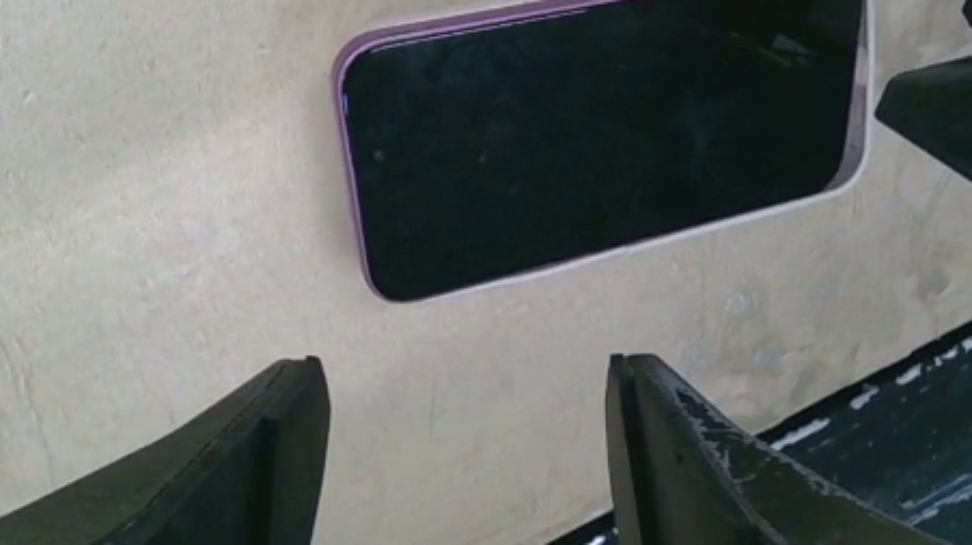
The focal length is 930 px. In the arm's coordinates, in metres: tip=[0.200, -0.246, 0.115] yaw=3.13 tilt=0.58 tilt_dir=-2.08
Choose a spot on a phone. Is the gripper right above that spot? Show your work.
Phone: pixel (576, 121)
Spot straight below the gripper: (380, 212)
Error right in the picture ≈ 0.051 m
Error up in the picture ≈ 0.020 m
Picture right, in the arm's axes = (cos(yaw), sin(yaw)) = (cos(3.13), sin(3.13)) = (-1.000, 0.012)
Picture up, in the arm's axes = (-sin(yaw), cos(yaw)) = (-0.012, -1.000)
Move = error right × picture right + error up × picture up = 0.051 × (-1.000, 0.012) + 0.020 × (-0.012, -1.000) = (-0.051, -0.019) m
New position = tip + move = (0.200, -0.246) + (-0.051, -0.019) = (0.149, -0.265) m
Distance to move = √((-0.051)² + (-0.019)²) = 0.054 m
Lined up (within 0.02 m)? 0.054 ≥ 0.02, so no
